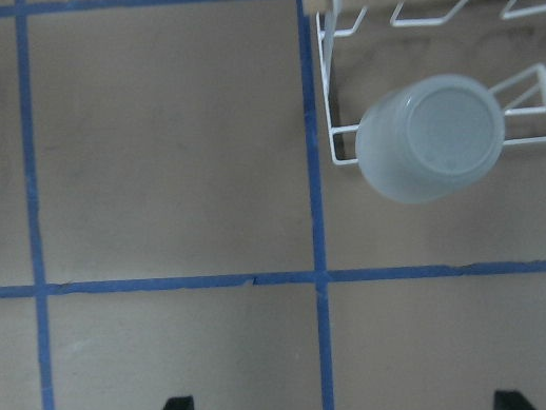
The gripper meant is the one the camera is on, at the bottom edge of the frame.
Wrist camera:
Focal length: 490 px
gap between jaw tips and the rack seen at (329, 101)? Write numbers in words.
=> twenty-nine centimetres
gap between jaw tips and the cup? Write numbers in words.
=> fifteen centimetres
